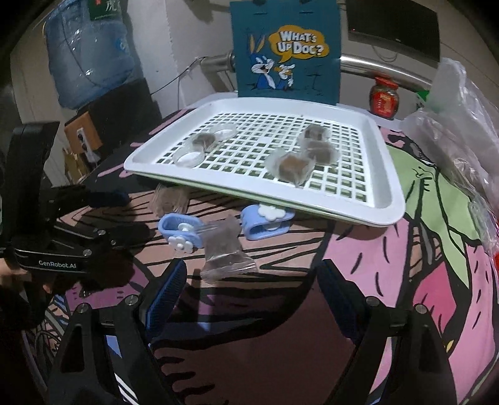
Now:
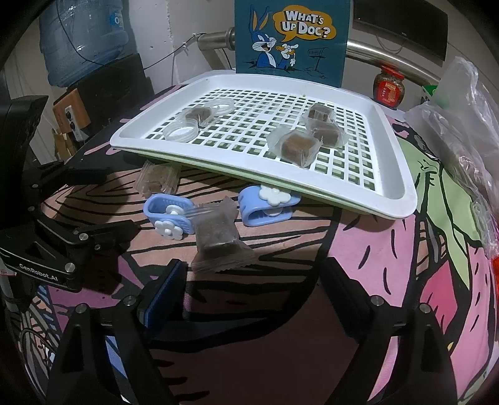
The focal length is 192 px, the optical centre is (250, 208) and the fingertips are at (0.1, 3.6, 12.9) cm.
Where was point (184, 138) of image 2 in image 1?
[192, 163]
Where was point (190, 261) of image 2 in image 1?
[199, 271]
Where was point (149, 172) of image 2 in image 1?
[162, 193]
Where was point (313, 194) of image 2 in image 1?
[306, 210]
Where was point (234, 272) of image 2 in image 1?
[237, 279]
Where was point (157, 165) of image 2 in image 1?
[169, 187]
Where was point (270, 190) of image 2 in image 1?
[268, 208]
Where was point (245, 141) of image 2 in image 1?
[247, 164]
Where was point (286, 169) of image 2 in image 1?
[282, 189]
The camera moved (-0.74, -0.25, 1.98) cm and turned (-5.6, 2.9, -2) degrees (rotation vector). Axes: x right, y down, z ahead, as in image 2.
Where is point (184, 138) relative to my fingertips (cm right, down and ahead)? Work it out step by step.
Same point in image 1: (192, 163)
Lens distortion: small
With the camera's turn undone = (192, 163) rotated by (5.6, -2.9, 2) degrees = (181, 139)
Shift in x = 181 - 184 = -3 px, too small to triangulate
Estimated depth ≈ 18.9 cm
Right of the camera ≈ -7.1 cm
Down from the camera ≈ -7.6 cm
Offset = (right, down, depth) - fingertips = (-7.1, -7.6, 18.9) - (0.1, 3.6, 12.9) = (-7.2, -11.2, 6.0) cm
Would the fingertips close on that exact spot? no
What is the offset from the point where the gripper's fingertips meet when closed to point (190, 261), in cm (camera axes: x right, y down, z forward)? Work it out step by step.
Same point in image 1: (199, 271)
Lens distortion: small
With the camera's turn undone = (199, 271) rotated by (5.6, -2.9, 2) degrees = (188, 250)
Shift in y = 250 - 261 = -11 px
Pixels from centre = 250 - 208 = 42 px
Depth = (focal length * move down - pixels from centre * move ahead) / shift = (192 * (-0.25) - 42 * 1.98) / (-11) = (-48 - 83.16) / (-11) = -131.16 / (-11) = 11.9 cm
Right of the camera ≈ -4.0 cm
Down from the camera ≈ 3.5 cm
Offset = (right, down, depth) - fingertips = (-4.0, 3.5, 11.9) - (0.1, 3.6, 12.9) = (-4.1, -0.1, -1.0) cm
Would the fingertips close on that exact spot? maybe
